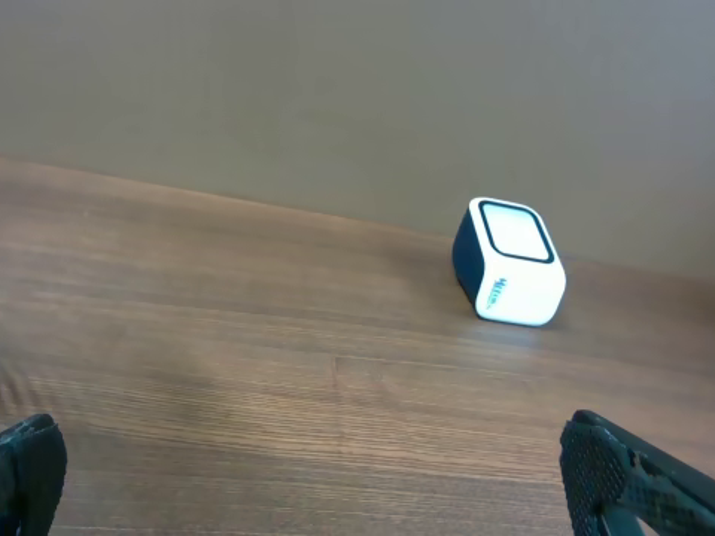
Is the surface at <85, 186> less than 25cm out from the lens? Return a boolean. False
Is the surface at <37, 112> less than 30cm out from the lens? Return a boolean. False
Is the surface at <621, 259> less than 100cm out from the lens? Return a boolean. True
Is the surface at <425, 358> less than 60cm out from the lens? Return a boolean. True
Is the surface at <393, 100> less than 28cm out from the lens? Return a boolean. False
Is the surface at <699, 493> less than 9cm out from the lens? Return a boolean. True
